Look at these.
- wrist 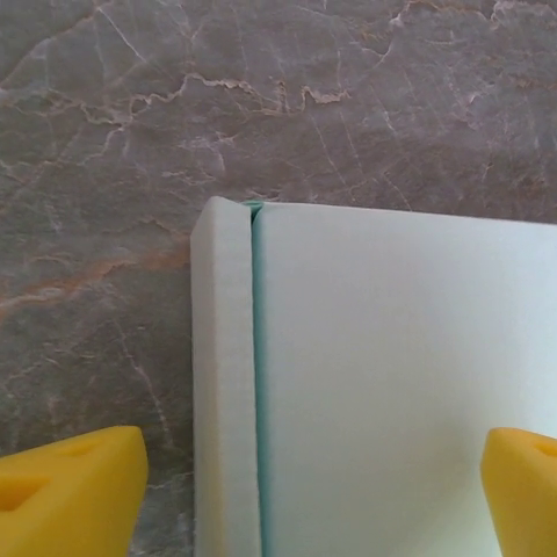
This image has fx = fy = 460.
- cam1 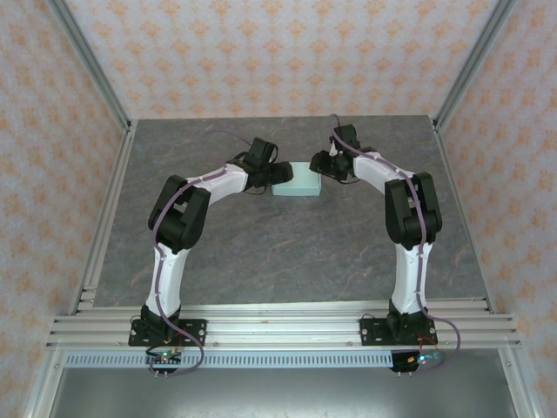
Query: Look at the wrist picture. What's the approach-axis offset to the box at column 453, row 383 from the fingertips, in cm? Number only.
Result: 1.0
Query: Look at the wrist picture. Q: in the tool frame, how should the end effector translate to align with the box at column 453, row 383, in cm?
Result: 3.0 right, then 0.9 up
